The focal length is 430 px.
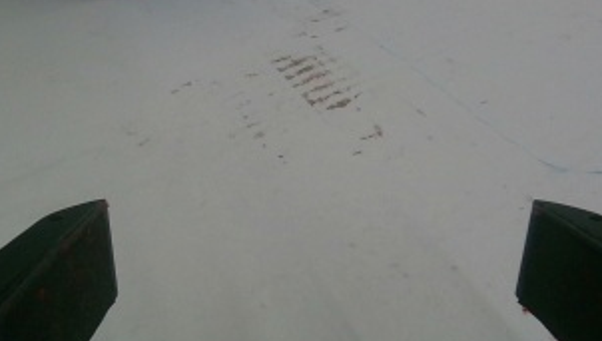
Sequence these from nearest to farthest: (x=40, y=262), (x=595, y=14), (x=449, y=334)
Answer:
(x=40, y=262)
(x=449, y=334)
(x=595, y=14)

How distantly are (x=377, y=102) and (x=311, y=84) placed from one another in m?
0.053

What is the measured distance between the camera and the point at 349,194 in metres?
0.253

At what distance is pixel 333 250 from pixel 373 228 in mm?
25

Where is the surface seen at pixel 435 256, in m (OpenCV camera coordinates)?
(0.067, 0.043, 0.220)

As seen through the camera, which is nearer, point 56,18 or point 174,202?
point 174,202

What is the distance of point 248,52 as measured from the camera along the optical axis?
37.3 cm

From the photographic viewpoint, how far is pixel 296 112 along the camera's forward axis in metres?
0.310

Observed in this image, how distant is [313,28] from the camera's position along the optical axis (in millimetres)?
392

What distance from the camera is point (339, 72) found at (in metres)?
0.340

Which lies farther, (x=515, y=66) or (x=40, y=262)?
(x=515, y=66)

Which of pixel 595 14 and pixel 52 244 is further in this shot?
pixel 595 14

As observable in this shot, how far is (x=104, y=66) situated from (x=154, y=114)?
0.100 metres

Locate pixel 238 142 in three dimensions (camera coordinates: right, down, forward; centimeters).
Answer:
(-4.3, -1.9, 29.5)

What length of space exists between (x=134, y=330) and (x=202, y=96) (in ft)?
0.616

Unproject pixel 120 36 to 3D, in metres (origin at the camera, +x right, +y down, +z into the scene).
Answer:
(-0.176, -0.130, 0.418)

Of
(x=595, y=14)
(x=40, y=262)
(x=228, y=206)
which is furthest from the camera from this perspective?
(x=595, y=14)

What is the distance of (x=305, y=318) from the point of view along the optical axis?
203 mm

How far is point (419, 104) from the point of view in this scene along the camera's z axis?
0.305 meters

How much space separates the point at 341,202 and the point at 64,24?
0.383 meters

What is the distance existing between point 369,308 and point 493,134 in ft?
0.472

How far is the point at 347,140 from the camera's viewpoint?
0.286 meters

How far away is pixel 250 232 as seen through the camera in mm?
241
